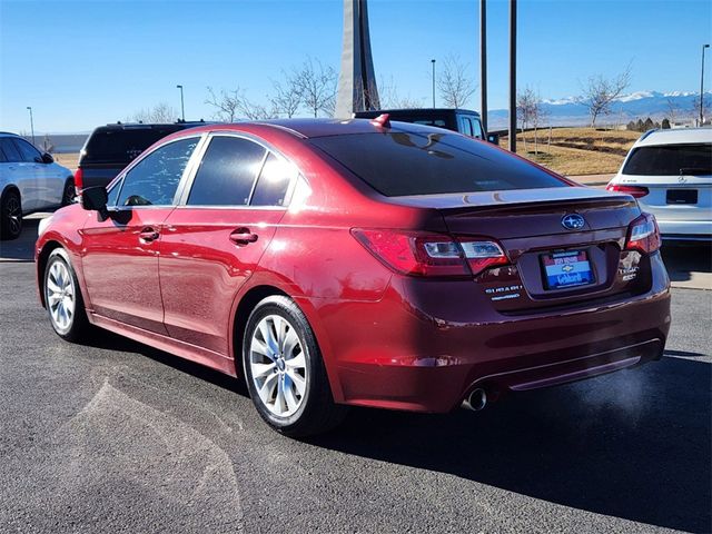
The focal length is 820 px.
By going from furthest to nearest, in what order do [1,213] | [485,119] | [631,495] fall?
[485,119], [1,213], [631,495]

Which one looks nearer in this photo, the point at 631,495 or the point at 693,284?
the point at 631,495

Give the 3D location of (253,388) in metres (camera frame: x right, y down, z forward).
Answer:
(-0.54, 0.64, 4.34)

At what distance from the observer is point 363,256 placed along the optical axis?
367cm

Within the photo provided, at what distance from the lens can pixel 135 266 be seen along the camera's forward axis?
525 centimetres

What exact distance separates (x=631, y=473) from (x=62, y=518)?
8.08 feet

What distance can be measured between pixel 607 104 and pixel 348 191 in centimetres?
5647

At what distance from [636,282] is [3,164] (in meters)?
11.9

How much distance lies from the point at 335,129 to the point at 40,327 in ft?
11.5

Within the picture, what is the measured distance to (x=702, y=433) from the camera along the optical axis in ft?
13.8

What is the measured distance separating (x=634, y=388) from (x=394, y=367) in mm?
2042

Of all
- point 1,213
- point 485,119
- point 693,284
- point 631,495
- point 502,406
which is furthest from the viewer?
point 485,119

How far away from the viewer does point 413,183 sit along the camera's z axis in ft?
13.7

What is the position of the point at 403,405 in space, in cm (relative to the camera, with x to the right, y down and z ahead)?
(21, 62, 366)

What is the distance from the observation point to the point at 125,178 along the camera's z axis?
573 cm

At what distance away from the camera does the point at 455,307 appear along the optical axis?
3502 mm

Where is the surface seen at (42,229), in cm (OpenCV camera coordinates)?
(-249, -30, 652)

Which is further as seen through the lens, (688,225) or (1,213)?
(1,213)

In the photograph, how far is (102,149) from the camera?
12.9 meters

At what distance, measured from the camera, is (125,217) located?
5391 millimetres

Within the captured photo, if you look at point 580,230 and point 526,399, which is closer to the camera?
point 580,230

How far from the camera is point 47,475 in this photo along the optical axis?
3.76 m

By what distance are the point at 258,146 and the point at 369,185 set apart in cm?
91
